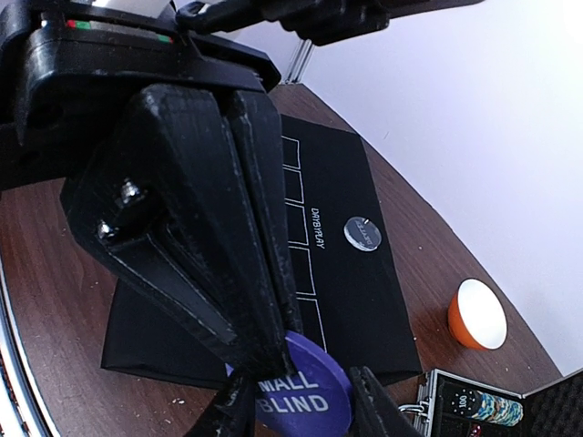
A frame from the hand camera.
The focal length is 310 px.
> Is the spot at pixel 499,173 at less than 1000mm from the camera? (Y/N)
Y
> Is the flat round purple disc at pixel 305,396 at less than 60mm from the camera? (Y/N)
N
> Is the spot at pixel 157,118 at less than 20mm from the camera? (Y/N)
N
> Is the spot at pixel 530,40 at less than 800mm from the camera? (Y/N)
Y
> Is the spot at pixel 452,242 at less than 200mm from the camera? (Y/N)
N
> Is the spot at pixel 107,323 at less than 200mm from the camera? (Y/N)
N
